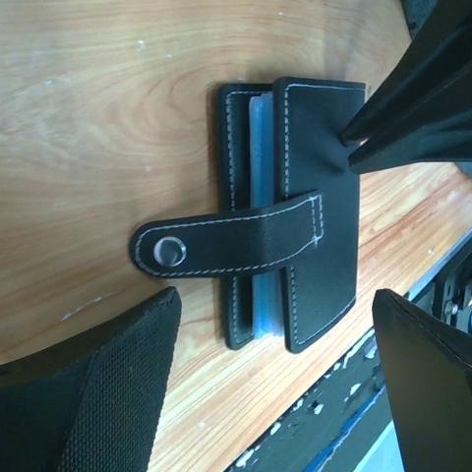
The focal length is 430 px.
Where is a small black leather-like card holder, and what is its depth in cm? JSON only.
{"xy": [292, 238], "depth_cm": 14.8}
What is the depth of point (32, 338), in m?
0.118
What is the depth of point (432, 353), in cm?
9.0
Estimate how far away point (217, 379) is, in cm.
18.2
